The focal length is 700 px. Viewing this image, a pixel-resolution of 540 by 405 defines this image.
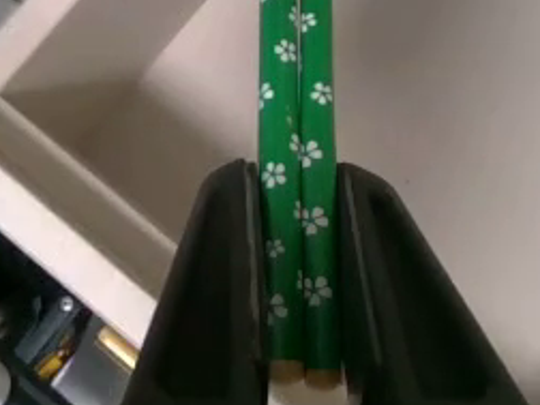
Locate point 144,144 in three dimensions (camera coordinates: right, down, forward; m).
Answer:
(-0.079, -0.036, 0.443)

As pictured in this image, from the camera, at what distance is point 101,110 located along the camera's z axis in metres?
0.427

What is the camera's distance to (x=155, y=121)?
0.444 meters

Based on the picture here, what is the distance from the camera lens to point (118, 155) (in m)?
0.443

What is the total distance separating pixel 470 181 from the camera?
17.79 inches

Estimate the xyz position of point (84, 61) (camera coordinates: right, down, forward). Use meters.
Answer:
(-0.097, -0.074, 0.367)

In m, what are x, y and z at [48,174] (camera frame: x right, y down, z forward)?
(-0.092, -0.011, 0.289)

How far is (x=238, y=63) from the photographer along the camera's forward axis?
445 millimetres

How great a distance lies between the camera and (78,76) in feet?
1.218

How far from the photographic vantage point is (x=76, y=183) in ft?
0.955

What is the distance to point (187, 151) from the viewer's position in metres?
0.442

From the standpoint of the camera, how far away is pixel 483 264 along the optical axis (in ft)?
1.474
